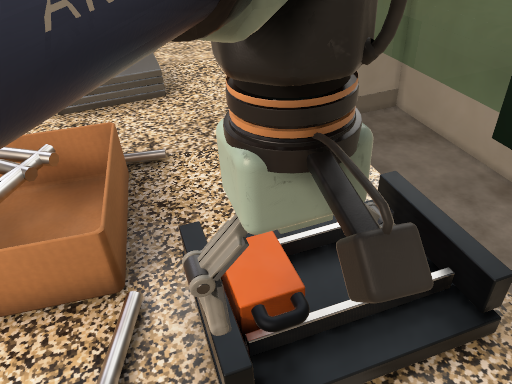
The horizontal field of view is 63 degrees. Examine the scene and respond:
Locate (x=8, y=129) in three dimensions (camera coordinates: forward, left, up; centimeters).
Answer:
(6.4, 3.8, 1.0)

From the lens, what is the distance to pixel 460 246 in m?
0.39

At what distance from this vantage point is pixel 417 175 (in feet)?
6.79

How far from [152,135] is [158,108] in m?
0.12

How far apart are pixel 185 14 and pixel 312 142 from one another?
0.338 feet

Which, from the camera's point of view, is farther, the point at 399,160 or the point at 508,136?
the point at 399,160

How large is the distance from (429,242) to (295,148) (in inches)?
12.09

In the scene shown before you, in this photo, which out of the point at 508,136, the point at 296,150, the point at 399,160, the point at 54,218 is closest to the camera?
the point at 296,150

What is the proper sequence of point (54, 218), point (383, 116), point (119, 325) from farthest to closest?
point (383, 116) > point (54, 218) > point (119, 325)

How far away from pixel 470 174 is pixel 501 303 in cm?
187.5

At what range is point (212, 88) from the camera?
2.995 feet

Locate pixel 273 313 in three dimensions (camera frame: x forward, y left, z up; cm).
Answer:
(36.2, -1.5, -10.6)

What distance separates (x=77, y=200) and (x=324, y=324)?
401 mm

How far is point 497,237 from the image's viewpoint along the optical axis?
1.69 meters

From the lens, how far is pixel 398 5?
0.534 feet

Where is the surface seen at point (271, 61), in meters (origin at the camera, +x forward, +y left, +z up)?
(0.162, -0.006, 0.051)

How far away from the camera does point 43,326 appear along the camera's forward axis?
42.7 cm

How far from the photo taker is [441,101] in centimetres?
230.4

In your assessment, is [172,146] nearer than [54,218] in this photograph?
No

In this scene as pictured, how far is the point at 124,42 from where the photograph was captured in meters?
0.08

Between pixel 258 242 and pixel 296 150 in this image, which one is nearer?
pixel 296 150

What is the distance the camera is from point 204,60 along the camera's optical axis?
1066 millimetres
